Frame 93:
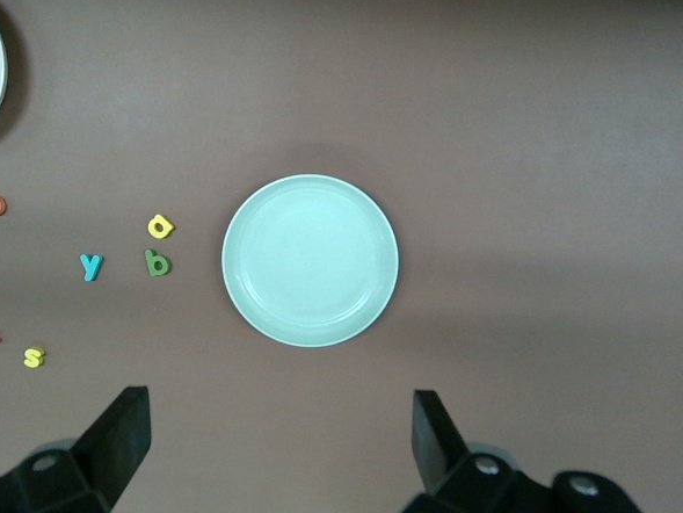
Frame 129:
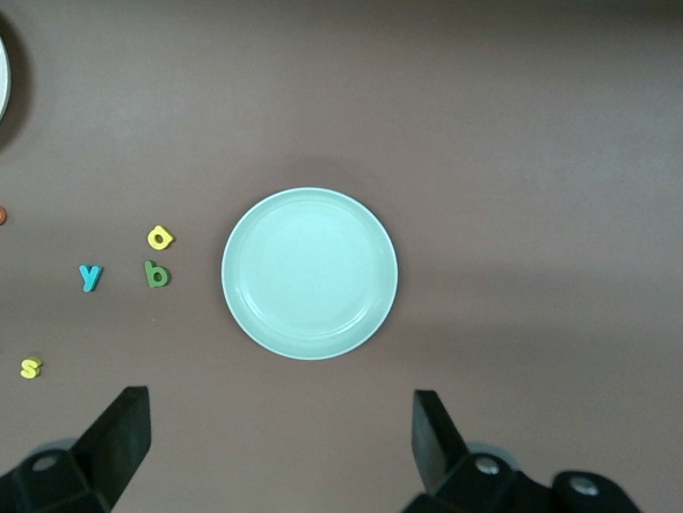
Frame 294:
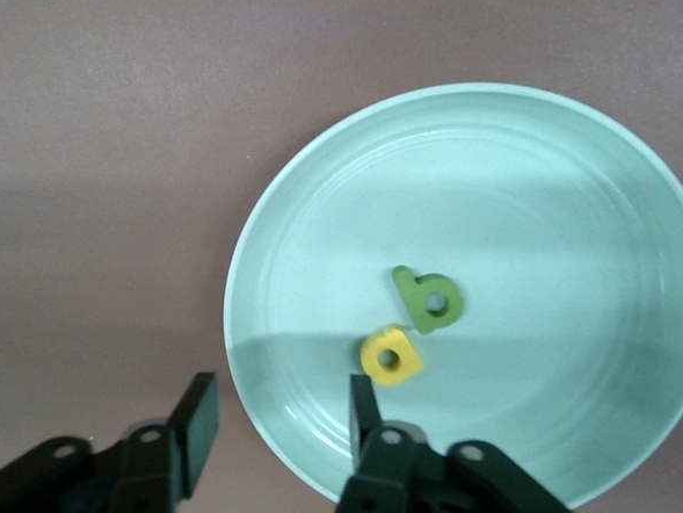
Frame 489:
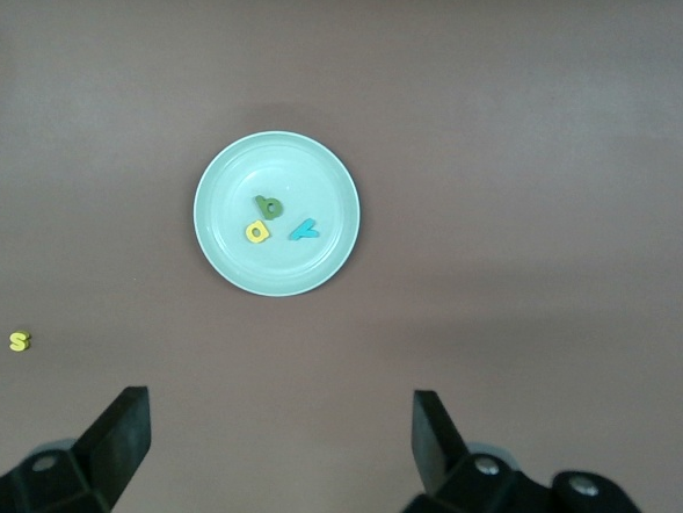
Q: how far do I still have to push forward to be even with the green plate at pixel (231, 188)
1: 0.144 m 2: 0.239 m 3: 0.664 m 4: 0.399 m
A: 4: 0.399 m
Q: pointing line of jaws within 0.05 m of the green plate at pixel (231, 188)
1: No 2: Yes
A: 1: No
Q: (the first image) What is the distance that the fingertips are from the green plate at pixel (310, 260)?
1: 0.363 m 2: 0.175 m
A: 1: 0.363 m
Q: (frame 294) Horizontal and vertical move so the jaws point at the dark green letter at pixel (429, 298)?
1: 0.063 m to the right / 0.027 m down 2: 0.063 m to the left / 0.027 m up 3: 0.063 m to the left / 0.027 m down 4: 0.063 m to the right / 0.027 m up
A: 4: 0.063 m to the right / 0.027 m up
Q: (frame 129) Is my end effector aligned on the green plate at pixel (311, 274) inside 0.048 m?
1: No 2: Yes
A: 2: Yes
